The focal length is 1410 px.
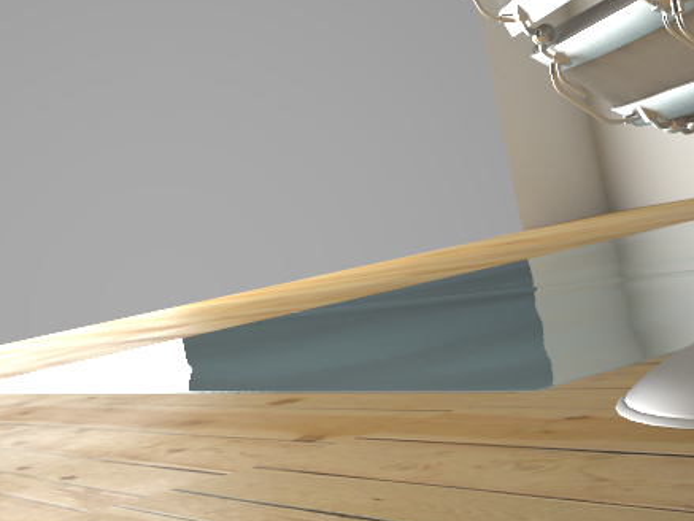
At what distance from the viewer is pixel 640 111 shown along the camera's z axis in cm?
146

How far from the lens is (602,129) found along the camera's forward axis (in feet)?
27.5

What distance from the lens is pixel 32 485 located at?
63.5 inches

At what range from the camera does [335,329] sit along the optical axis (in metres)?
3.19

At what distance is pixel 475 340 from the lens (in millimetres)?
2325

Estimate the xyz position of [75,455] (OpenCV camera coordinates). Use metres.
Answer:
(-0.35, 0.26, 1.82)

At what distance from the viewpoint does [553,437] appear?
130 cm

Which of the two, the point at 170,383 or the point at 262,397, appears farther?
the point at 170,383

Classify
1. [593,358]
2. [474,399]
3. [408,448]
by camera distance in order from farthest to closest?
[593,358] → [474,399] → [408,448]

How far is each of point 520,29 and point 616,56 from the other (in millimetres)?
137

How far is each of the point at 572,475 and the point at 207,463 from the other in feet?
1.74

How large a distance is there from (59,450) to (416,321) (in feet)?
3.94

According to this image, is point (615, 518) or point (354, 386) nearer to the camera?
point (615, 518)

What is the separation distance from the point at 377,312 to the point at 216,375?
98 centimetres

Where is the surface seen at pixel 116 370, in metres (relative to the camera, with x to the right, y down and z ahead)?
(-0.53, 0.26, 3.23)

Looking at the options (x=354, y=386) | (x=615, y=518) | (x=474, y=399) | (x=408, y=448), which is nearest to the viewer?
(x=615, y=518)

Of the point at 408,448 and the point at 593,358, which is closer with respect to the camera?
the point at 408,448

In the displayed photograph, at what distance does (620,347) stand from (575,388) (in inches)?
12.3

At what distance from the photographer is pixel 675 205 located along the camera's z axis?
7229mm

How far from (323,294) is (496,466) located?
388 centimetres

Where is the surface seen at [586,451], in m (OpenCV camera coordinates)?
(0.20, 0.16, 1.21)

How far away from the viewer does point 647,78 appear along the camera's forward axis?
1.38 m

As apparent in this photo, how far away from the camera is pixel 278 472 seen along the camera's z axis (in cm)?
138
